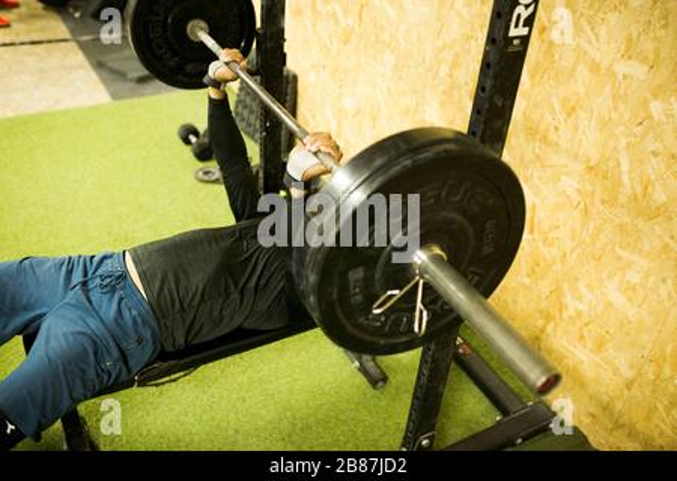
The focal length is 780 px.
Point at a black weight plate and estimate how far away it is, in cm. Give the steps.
Pixel: (447, 221)
Edge pixels: (327, 332), (492, 155)
Size in the image = sqrt((492 - 327)**2 + (332 - 155)**2) = 242 px
Real size ~ 45.8 cm
Distance from the camera = focal length * real size / size in the image = 780 * 45.8 / 242 = 147.6 cm
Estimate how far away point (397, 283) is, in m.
1.525
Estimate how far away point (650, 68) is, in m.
1.746
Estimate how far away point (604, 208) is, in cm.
197.1
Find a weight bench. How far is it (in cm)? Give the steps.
Pixel: (194, 361)
Edge pixels: (62, 418), (372, 358)
Size in the image = sqrt((372 - 62)**2 + (418 - 358)**2) = 316 px
Real size ~ 78.6 cm
Distance from the camera = focal length * real size / size in the image = 780 * 78.6 / 316 = 194.0 cm
